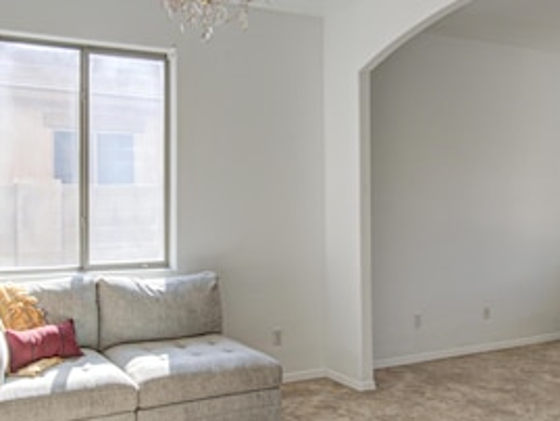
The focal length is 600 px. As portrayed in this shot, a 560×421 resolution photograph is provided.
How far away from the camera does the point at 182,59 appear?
419 cm

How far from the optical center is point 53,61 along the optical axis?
12.5 feet

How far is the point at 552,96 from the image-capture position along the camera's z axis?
6532 millimetres

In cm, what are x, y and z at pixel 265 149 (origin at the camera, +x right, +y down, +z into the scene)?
(-14, -48, 462)

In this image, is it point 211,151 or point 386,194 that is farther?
point 386,194

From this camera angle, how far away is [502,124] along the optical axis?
6109 millimetres

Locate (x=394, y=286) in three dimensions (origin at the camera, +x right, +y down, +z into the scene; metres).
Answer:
(0.94, 0.64, 5.38)

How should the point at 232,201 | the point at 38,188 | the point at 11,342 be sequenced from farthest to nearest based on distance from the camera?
1. the point at 232,201
2. the point at 38,188
3. the point at 11,342

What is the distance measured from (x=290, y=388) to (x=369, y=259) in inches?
44.9

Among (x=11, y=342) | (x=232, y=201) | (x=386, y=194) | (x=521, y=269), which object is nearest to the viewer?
(x=11, y=342)

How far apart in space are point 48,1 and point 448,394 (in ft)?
12.9

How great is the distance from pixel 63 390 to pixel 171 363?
25.3 inches

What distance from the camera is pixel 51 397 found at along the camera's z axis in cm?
282

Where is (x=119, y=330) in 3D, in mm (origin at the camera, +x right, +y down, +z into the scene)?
(-1012, 741, 3668)

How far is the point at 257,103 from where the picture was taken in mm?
4563

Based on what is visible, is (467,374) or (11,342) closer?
(11,342)

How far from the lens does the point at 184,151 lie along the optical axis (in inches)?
166

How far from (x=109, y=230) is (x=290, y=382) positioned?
1.86m

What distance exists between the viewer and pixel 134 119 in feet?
13.6

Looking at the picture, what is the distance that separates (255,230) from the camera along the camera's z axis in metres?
4.58

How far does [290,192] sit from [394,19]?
1.48 m

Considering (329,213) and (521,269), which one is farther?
(521,269)

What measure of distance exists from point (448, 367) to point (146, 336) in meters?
2.82
